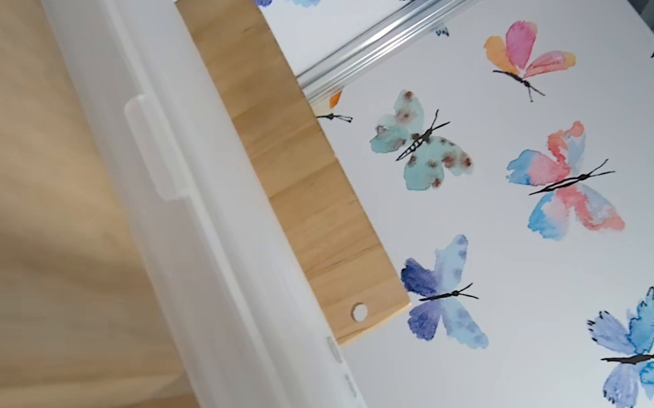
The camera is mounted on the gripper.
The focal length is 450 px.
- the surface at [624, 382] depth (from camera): 53 cm
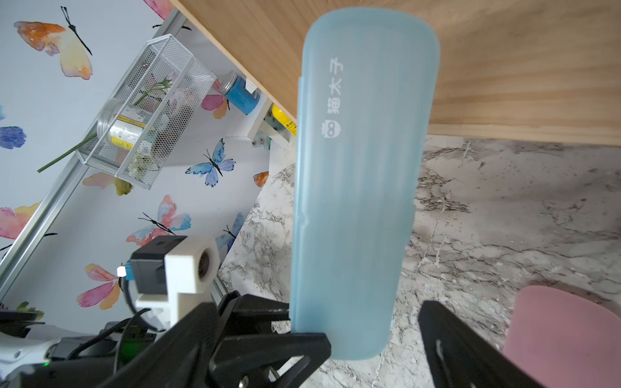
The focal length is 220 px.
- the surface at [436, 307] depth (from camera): 9 cm
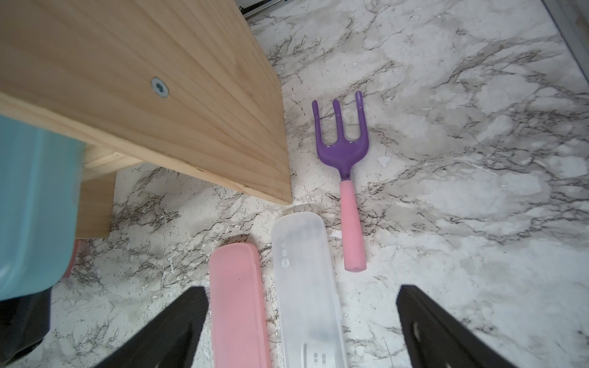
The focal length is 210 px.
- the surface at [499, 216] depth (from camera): 22 cm
